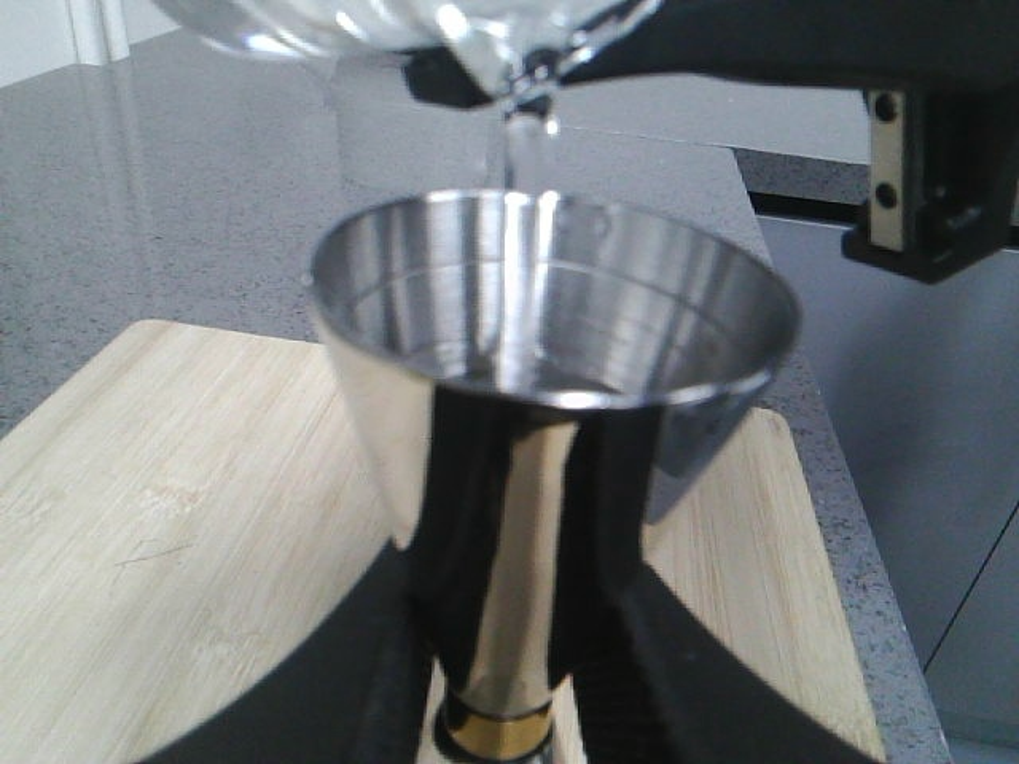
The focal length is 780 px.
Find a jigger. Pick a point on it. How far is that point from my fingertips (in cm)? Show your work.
Where the fingertips would meet: pixel (507, 572), depth ≈ 11.6 cm
Jigger: pixel (550, 354), depth ≈ 10.1 cm
Ahead = object depth - fingertip depth = 10.1 - 11.6 = -1.5 cm
Right of the fingertips ≈ 0.6 cm
Down from the fingertips ≈ -3.2 cm
Straight-line distance = √(ahead² + right² + down²) = √((-1.5)² + 0.6² + (-3.2)²) = 3.6 cm
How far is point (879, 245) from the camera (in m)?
0.14
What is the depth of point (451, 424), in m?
0.06
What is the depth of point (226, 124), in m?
0.64
